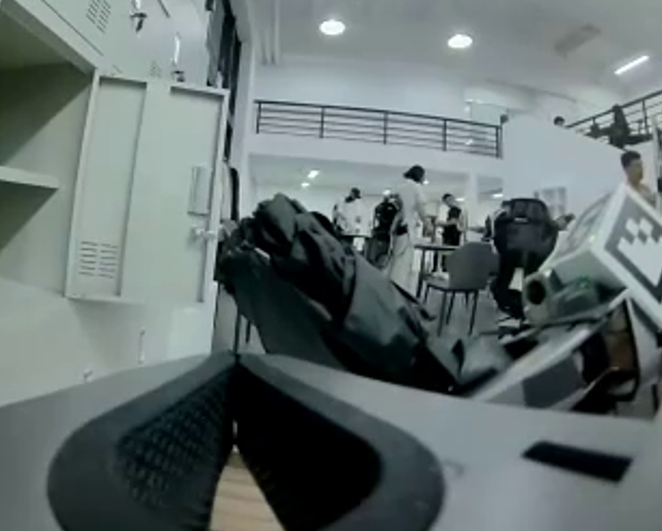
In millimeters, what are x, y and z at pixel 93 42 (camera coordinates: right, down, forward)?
(-387, -375, 365)

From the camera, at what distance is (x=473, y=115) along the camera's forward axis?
3.916m

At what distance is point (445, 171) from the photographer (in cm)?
390.0

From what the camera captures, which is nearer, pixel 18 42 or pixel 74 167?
pixel 18 42

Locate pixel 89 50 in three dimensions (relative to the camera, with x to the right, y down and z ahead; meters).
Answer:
(-0.386, -0.351, 0.359)

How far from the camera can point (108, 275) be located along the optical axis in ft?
1.597

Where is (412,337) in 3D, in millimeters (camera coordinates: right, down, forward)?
(45, 40, 188)

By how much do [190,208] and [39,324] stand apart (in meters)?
0.327

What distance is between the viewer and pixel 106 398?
0.071 meters

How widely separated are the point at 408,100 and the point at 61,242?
4.104m

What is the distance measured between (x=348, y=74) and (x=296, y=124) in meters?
0.926

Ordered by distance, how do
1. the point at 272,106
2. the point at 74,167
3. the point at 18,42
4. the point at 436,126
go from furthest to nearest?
the point at 436,126
the point at 272,106
the point at 74,167
the point at 18,42

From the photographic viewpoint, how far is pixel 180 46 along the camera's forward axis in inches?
30.00

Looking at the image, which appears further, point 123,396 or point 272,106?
point 272,106

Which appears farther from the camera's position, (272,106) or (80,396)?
(272,106)

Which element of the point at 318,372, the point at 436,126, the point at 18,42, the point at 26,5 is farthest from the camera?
the point at 436,126

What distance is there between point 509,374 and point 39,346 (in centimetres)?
58.0

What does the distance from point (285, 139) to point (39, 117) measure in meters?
3.262

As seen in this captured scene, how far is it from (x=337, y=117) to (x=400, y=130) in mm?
790

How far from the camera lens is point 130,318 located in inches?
28.83

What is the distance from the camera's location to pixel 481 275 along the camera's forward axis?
112.58 inches

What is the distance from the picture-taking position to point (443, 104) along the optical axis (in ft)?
12.569

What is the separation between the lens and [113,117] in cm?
44.1
